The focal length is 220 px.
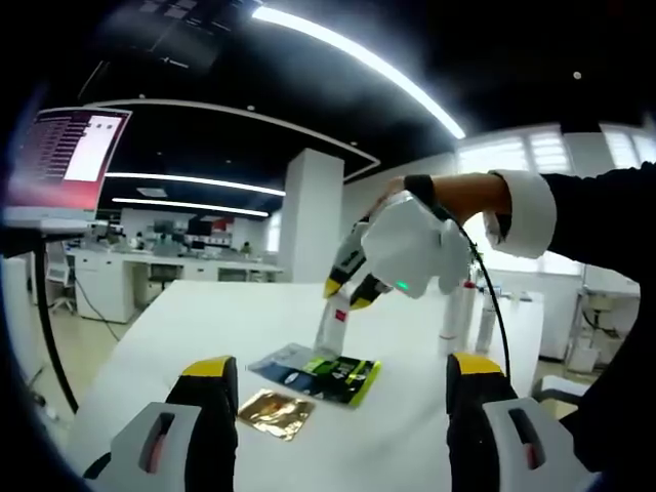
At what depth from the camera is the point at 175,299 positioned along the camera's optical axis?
0.508 meters

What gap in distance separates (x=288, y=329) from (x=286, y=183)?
3318mm

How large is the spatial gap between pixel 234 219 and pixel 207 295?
533.2 centimetres

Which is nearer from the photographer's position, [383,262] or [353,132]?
[383,262]

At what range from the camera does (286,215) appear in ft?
10.523

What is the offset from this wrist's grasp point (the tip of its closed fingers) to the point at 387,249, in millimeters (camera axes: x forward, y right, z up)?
(42, 41, 58)

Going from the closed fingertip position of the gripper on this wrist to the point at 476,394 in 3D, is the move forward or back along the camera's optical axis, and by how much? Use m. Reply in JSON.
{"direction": "back", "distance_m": 0.065}

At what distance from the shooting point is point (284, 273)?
10.095 feet

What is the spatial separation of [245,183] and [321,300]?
177.16 inches

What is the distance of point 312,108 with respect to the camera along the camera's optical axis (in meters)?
2.215

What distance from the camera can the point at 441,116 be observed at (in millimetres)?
1757

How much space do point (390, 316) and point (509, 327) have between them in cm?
37.2

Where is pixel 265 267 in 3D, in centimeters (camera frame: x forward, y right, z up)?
(273.4, -94.5, -10.4)

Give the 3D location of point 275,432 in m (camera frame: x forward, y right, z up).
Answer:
(0.142, -0.056, -0.154)

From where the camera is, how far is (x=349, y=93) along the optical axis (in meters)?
1.954

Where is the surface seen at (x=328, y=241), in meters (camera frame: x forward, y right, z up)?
(3.151, -0.142, 0.257)

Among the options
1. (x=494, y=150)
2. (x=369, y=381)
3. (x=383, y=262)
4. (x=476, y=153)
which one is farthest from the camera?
(x=476, y=153)

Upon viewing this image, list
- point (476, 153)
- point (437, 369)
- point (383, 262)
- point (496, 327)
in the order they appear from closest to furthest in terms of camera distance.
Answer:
point (383, 262)
point (437, 369)
point (496, 327)
point (476, 153)

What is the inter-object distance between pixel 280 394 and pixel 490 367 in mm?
215

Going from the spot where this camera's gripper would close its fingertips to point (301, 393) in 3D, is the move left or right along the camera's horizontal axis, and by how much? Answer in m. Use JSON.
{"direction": "left", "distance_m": 0.039}

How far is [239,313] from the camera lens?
0.505 m

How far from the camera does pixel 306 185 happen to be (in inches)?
115.88

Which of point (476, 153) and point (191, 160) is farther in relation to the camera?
point (191, 160)

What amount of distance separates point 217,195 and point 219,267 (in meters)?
3.739

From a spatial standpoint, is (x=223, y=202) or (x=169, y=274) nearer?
(x=169, y=274)

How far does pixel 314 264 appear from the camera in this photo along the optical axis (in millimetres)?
3032

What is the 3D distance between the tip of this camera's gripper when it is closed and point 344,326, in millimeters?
134
